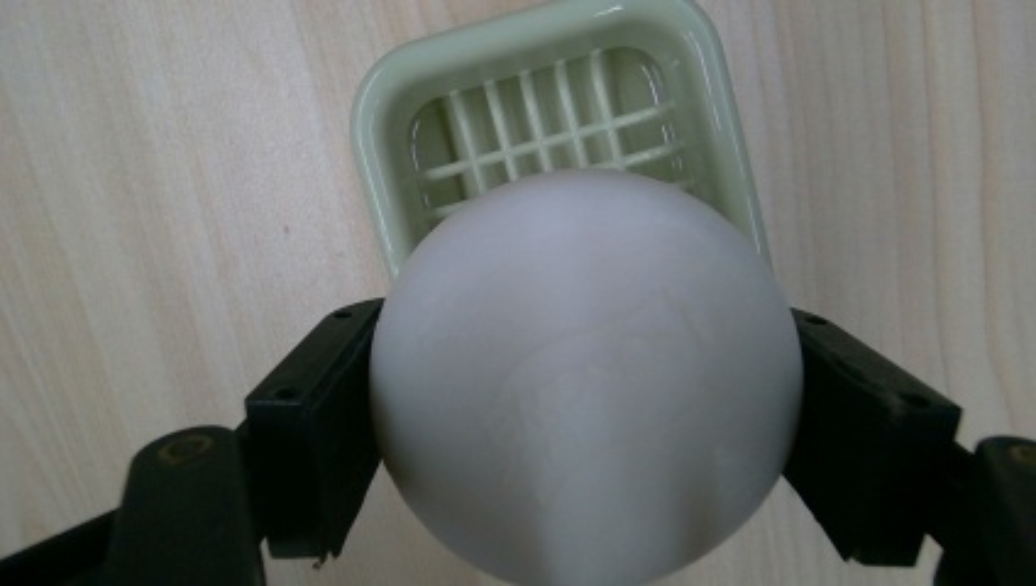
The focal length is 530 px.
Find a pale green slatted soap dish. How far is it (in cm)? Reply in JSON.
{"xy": [577, 84], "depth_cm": 13.2}
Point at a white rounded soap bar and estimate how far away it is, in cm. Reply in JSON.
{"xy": [587, 362], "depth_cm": 6.5}
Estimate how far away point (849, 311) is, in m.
0.157
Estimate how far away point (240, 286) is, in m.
0.154
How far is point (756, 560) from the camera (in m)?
0.168
